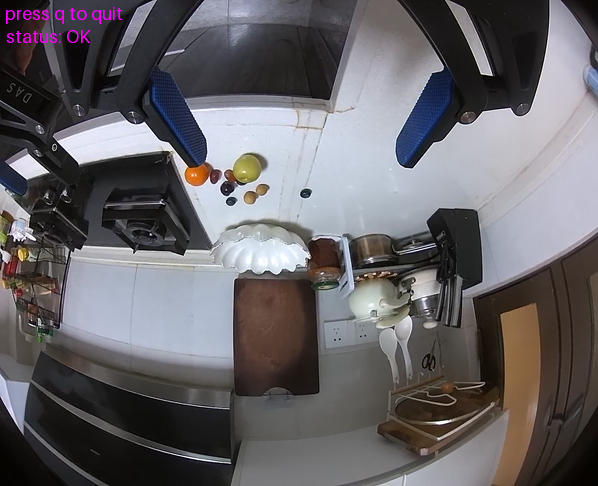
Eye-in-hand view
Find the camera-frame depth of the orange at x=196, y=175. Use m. I'd estimate 0.360 m.
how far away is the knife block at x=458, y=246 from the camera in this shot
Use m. I'd say 0.506 m.
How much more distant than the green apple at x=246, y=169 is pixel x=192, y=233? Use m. Just about 0.256 m.
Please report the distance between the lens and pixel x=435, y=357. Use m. Maybe 0.606 m.
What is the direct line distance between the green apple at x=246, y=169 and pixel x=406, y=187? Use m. Somewhere around 0.347 m.
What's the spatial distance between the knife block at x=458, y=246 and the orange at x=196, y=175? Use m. I'd say 0.628 m.
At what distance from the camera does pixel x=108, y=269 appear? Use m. 0.669 m, roughly.
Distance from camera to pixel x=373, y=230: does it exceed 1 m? No.
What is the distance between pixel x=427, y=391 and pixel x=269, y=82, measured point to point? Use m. It comes to 0.877 m.
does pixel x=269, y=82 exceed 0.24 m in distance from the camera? Yes.
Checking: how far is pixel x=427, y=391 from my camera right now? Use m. Maybe 0.500 m.
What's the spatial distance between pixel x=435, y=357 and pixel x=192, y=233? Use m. Best guess: 0.885 m.
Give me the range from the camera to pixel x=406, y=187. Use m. I'd estimate 0.476 m.
